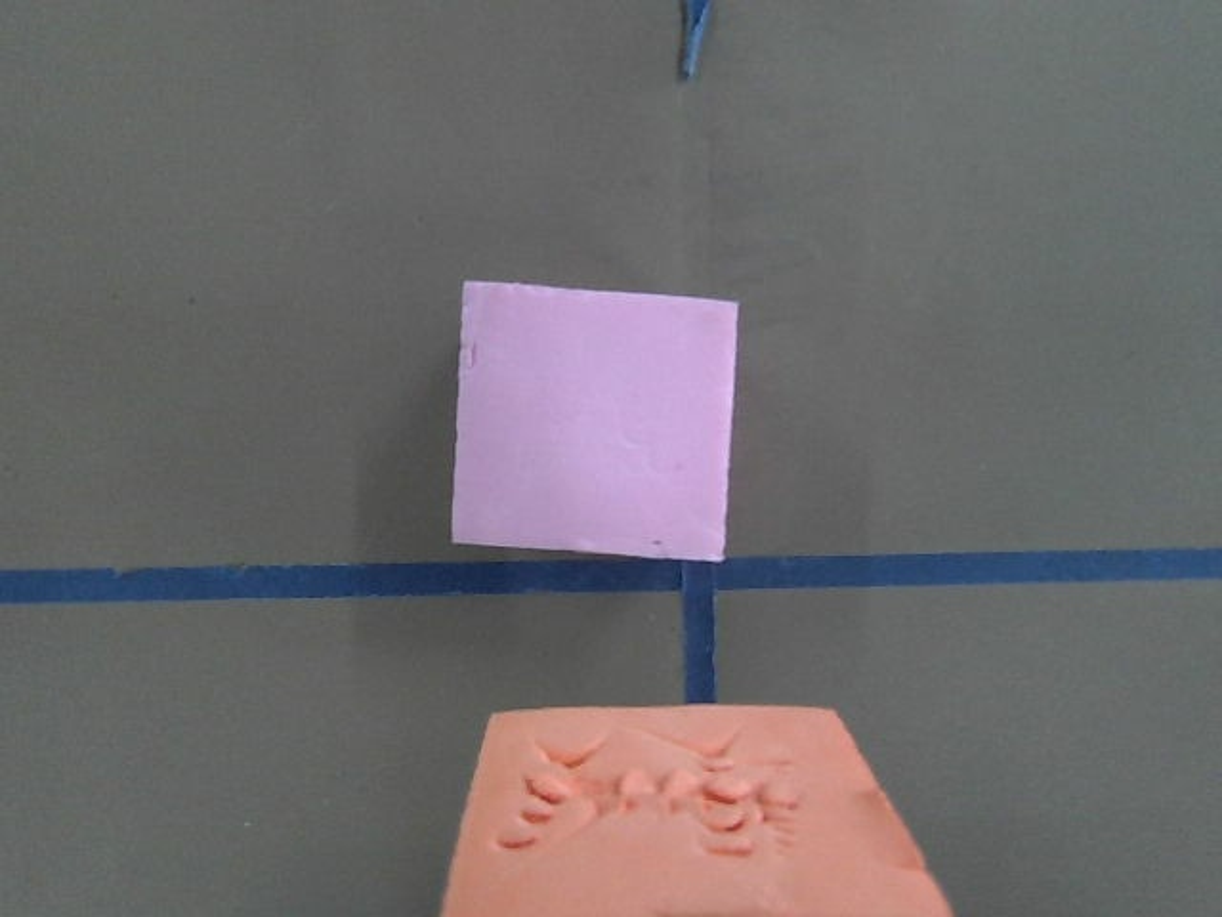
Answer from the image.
From what you can see, is the pink block seen at (596, 396) too wide to fit between fingers opened to 3 centimetres?
A. Yes B. No
A
Should the pink block seen at (596, 396) go down or up in the frame in order to reach the matte orange foam cube seen at (711, 810)?
A. up B. down
B
Would a robot that picked up the matte orange foam cube seen at (711, 810) and carried it to the pink block seen at (596, 396) need to move it farther from the camera or closer to the camera?
A. farther B. closer
A
